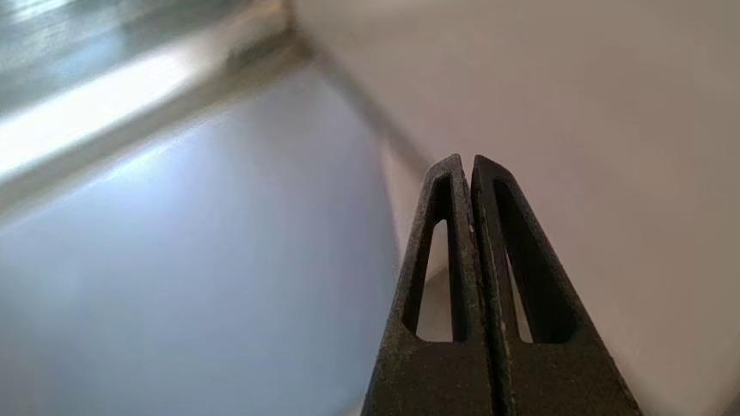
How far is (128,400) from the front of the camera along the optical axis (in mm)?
737

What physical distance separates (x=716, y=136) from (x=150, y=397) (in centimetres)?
72.1

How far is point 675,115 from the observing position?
0.296 meters

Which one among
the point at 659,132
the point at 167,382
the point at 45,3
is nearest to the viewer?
the point at 659,132

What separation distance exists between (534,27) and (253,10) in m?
0.355

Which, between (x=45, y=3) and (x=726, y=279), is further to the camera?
(x=45, y=3)

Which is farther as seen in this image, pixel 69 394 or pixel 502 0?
pixel 69 394

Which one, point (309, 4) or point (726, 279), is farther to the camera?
point (309, 4)

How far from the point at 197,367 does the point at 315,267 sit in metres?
0.203

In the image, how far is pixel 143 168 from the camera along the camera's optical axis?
1.902ft

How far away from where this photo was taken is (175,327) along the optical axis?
0.719 m

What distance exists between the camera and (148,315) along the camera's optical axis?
2.239 feet

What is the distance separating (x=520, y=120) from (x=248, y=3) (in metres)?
0.341

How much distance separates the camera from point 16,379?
62.4 centimetres

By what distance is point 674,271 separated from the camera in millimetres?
357

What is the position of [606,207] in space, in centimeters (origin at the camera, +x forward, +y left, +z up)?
(37.7, -16.4, 0.1)

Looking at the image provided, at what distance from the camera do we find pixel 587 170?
14.71 inches

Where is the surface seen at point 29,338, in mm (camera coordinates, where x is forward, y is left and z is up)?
(606, 343, -131)

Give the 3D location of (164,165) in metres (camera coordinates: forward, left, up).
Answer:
(0.591, 0.207, 0.044)

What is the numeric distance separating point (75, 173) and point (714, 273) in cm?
56.4

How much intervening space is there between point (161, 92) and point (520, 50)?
39.7 cm

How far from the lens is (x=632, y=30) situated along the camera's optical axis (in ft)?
0.952

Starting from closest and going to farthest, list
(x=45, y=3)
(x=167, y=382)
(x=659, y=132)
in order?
(x=659, y=132) → (x=45, y=3) → (x=167, y=382)
